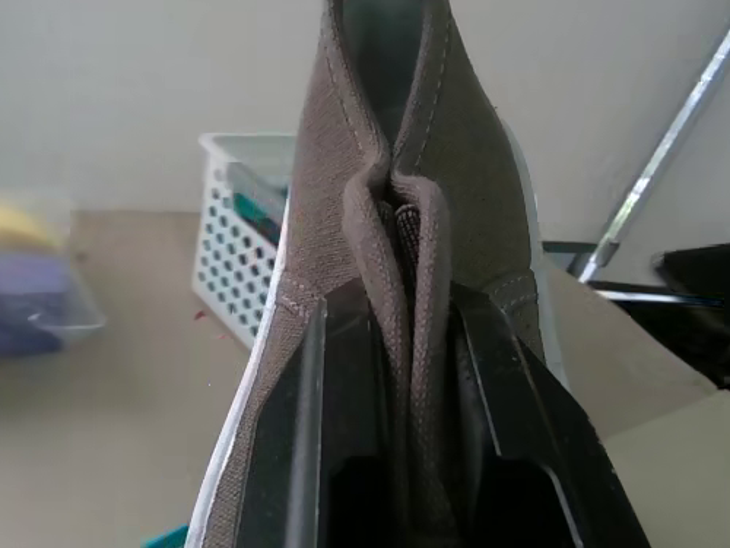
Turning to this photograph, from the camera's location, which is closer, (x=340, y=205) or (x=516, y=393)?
(x=516, y=393)

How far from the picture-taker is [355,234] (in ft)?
0.293

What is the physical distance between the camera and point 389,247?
0.085 metres

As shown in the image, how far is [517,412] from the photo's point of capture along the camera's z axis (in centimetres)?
6.4

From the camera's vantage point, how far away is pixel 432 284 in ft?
0.261

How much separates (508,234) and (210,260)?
0.373m

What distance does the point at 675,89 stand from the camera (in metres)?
0.859

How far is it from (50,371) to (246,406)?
0.322 m

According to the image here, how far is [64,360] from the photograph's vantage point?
0.363m

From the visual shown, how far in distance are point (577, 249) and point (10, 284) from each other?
2.726ft

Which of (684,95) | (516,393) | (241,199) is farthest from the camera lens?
(684,95)

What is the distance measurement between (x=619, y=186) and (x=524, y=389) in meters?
0.944

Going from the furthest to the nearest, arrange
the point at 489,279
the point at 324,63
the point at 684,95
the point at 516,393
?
the point at 684,95
the point at 324,63
the point at 489,279
the point at 516,393

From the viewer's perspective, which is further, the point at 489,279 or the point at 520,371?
the point at 489,279

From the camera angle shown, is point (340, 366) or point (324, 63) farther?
point (324, 63)

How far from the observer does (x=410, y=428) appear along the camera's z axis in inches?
2.78

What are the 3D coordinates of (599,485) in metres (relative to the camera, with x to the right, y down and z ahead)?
(0.025, 0.022, 0.061)

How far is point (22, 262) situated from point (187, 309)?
132 mm

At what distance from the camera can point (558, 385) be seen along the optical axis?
0.222 ft

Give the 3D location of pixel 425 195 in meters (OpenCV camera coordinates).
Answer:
(0.010, -0.013, 0.091)

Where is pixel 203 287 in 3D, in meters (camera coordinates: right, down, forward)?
(-0.132, 0.011, 0.466)

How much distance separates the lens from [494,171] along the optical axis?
117 millimetres

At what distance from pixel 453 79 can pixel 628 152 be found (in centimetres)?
86.6
